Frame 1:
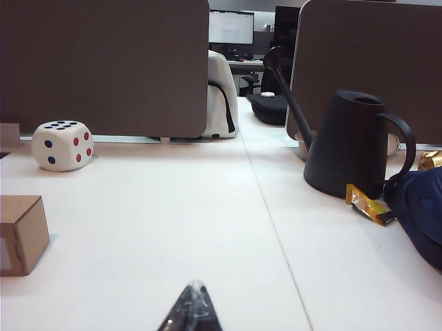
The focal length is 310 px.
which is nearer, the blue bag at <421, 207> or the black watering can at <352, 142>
the blue bag

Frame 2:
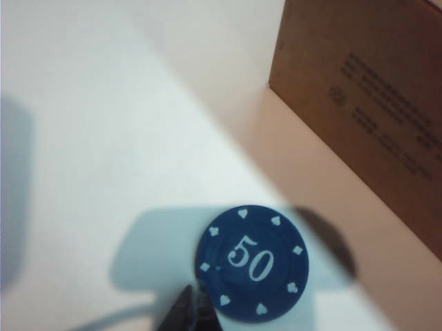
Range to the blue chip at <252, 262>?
4.2 in

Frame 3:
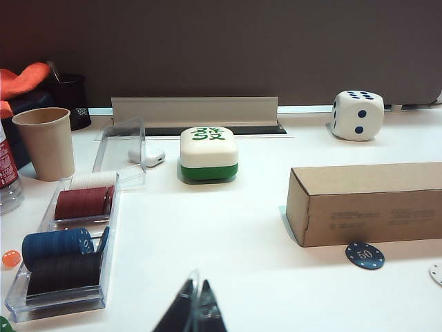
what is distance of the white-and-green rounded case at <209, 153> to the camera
17.4 in

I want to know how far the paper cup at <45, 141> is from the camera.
17.2 in

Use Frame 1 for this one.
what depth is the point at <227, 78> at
30.4 in

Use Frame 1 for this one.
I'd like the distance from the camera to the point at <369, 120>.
19.9 in

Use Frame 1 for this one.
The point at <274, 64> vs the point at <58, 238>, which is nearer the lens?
the point at <58, 238>

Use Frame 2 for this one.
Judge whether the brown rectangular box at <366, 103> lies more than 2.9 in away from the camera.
yes

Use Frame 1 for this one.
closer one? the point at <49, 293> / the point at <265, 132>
the point at <49, 293>

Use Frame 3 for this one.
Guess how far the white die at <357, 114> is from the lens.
23.5 in

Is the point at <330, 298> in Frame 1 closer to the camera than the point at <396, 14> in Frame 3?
yes

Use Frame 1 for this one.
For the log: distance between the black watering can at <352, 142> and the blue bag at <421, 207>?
5.9 in

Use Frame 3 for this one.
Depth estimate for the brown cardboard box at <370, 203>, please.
13.0 in

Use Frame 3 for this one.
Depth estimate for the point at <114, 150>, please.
22.3 in

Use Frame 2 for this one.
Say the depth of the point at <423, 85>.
3.1 in

